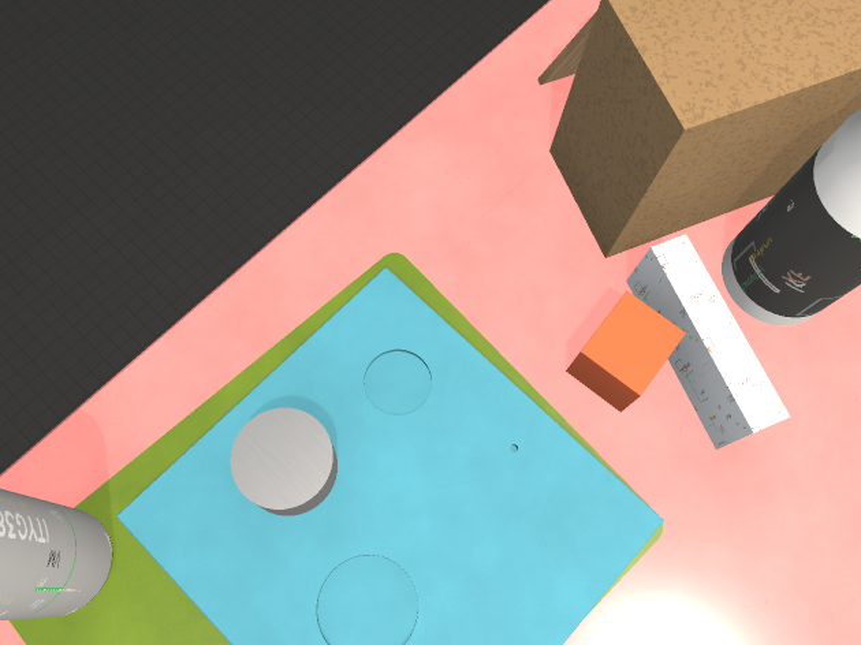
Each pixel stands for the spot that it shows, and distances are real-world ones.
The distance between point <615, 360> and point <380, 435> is 5.1 inches.
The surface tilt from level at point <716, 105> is 0°.
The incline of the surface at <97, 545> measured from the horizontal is 90°.
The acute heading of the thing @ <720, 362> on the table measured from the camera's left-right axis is 67°.
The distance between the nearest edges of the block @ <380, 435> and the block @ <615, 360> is 1.4 inches.
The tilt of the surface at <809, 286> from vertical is 0°.
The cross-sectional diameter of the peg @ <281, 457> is 1.9 inches.
